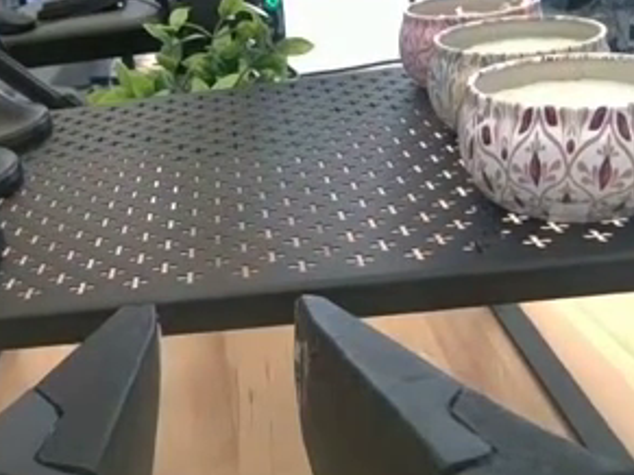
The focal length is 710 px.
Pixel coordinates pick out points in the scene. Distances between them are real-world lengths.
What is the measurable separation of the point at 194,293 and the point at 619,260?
0.110 m

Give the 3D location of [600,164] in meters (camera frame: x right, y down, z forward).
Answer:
(0.071, -0.019, 0.201)

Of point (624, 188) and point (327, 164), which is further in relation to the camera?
point (327, 164)

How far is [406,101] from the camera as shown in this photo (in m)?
0.339

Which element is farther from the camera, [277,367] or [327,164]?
[277,367]

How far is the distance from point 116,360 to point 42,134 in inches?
11.01

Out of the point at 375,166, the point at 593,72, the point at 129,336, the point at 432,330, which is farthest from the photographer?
the point at 432,330

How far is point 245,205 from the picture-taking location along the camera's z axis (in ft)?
0.807

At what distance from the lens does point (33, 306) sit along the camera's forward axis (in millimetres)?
192

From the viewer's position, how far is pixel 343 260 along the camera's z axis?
0.209m

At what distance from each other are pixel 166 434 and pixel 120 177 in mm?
139

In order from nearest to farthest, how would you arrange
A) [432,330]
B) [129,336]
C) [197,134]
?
1. [129,336]
2. [197,134]
3. [432,330]

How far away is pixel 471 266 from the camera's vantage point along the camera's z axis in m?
0.200

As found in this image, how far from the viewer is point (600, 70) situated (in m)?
0.242

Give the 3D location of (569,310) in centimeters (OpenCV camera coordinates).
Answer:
(13.5, 3.9, 42.7)

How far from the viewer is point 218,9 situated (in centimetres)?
64.4

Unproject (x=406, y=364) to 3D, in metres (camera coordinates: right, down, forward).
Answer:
(0.010, 0.014, 0.085)

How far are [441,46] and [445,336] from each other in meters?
0.180

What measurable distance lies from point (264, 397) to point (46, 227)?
0.170 meters

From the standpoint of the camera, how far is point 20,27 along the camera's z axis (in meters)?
1.159

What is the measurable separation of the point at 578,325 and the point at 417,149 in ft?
0.597

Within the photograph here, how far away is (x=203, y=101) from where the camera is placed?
0.367m
